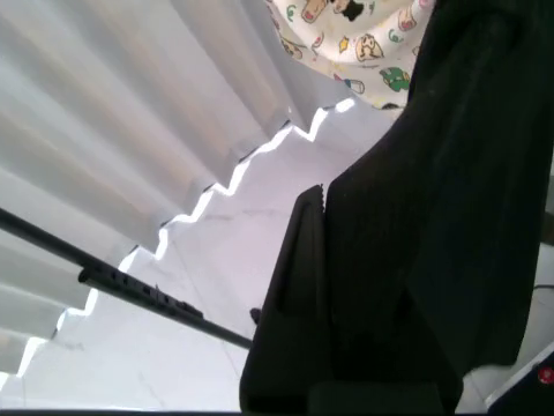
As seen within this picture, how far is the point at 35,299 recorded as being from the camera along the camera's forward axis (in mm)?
1393

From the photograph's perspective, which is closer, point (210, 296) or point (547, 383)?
point (547, 383)

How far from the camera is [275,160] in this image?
150.6cm

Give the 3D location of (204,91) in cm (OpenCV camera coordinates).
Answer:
(-23.9, -38.7, 126.7)

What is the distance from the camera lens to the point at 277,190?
56.50 inches

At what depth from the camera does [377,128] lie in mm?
1407

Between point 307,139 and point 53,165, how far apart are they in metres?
0.877

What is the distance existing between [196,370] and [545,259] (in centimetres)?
104.2

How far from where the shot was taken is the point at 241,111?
1.387m

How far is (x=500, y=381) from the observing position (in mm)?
680

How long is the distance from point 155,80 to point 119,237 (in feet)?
1.946

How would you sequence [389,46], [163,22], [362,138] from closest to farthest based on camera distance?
1. [389,46]
2. [163,22]
3. [362,138]

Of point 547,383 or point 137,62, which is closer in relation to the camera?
point 547,383

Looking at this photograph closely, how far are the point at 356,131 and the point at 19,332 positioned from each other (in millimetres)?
1440

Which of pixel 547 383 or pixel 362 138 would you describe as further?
pixel 362 138

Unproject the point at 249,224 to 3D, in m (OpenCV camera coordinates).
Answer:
(-0.098, 0.063, 1.407)

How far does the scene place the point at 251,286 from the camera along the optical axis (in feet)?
4.184

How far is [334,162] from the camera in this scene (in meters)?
1.398

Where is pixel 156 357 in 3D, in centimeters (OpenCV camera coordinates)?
(-40.2, 50.2, 127.0)

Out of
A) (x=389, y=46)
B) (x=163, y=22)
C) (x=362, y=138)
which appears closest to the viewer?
(x=389, y=46)

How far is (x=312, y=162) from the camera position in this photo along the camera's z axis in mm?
1437

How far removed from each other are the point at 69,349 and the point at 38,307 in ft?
0.629

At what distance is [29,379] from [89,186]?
785 millimetres
